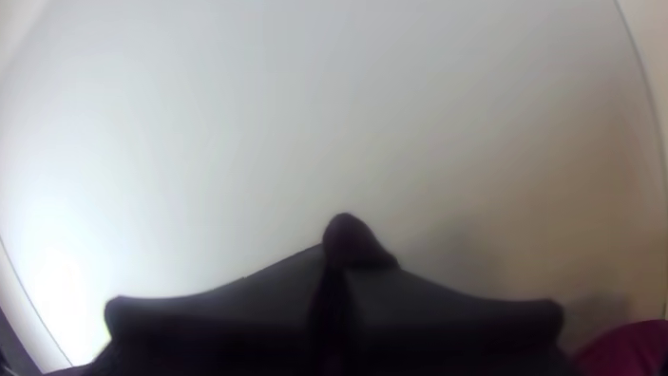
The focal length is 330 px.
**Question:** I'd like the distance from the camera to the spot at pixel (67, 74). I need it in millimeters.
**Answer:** Around 325 millimeters.

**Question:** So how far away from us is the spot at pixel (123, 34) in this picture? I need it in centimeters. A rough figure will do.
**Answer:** Around 30 centimeters.

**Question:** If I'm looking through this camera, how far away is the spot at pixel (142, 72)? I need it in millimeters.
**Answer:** Around 300 millimeters.

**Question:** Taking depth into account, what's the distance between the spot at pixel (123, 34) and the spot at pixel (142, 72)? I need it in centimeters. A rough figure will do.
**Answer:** Around 7 centimeters.

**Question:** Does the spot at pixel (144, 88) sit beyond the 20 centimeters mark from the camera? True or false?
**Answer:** True.

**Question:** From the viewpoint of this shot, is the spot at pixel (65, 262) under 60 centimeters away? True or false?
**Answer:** True.

